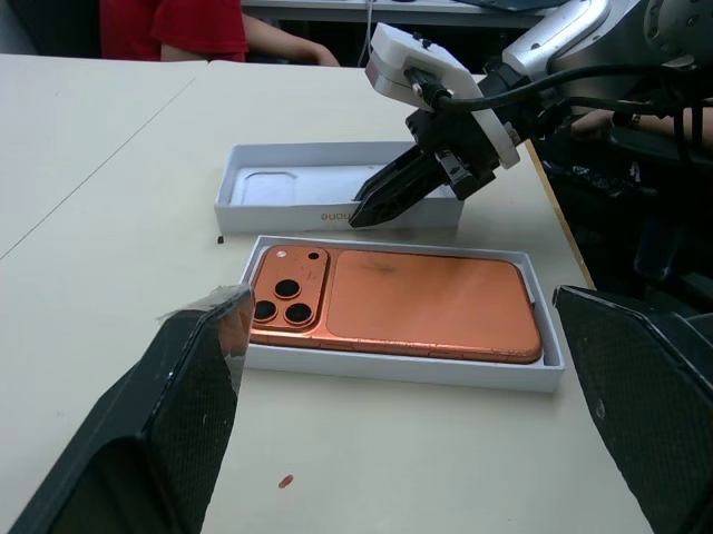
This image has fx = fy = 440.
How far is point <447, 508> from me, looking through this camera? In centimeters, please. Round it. Approximately 18 cm.
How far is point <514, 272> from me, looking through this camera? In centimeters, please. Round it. Approximately 28 cm.
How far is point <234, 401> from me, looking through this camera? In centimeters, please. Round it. Approximately 9 cm.
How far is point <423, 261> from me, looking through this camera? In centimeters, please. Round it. Approximately 29 cm.
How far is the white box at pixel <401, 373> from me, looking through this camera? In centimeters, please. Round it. Approximately 23 cm.
